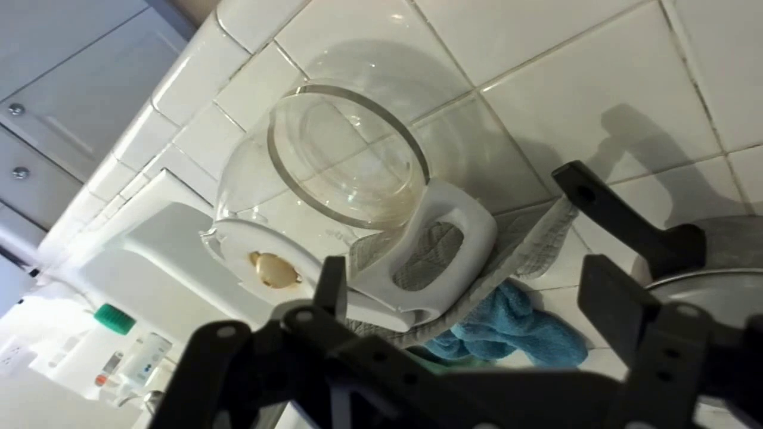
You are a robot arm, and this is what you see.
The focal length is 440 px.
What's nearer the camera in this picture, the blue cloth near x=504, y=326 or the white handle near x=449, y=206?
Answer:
The white handle.
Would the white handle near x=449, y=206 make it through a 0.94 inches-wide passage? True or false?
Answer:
False.
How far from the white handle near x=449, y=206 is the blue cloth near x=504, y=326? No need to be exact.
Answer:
8 inches.
